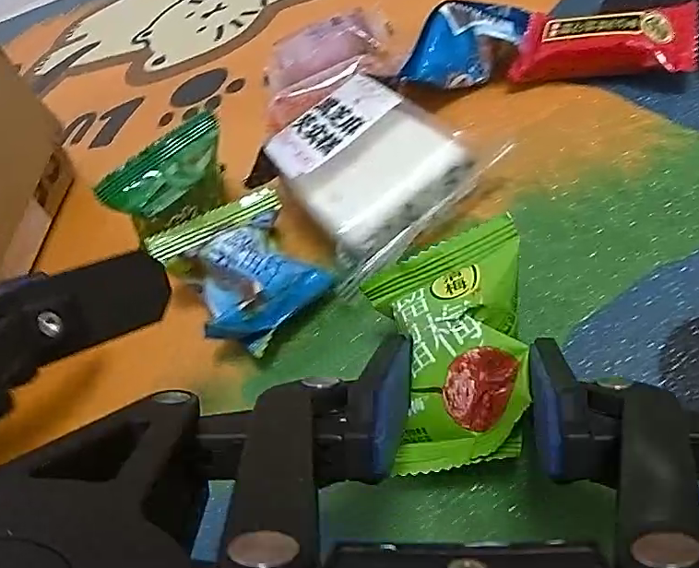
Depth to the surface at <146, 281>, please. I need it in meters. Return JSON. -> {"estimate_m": 0.162}
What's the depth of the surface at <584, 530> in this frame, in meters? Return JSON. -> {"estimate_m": 0.149}
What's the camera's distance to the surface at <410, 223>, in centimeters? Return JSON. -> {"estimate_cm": 21.7}
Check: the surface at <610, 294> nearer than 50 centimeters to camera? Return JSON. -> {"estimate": true}
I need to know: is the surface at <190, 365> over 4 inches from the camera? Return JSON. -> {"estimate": true}
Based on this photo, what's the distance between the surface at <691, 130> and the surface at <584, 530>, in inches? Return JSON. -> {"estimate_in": 5.5}
